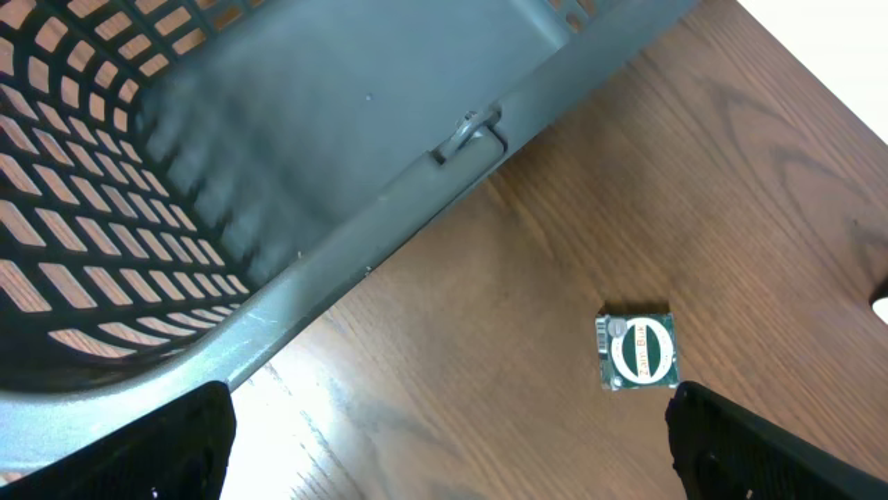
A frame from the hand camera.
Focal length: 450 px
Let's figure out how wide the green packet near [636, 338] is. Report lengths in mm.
Around 67 millimeters.
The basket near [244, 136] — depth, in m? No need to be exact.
Around 0.39 meters.
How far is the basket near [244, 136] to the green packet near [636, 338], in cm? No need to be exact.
Around 38 centimeters.
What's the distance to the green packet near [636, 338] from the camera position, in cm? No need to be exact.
Around 39 centimeters.
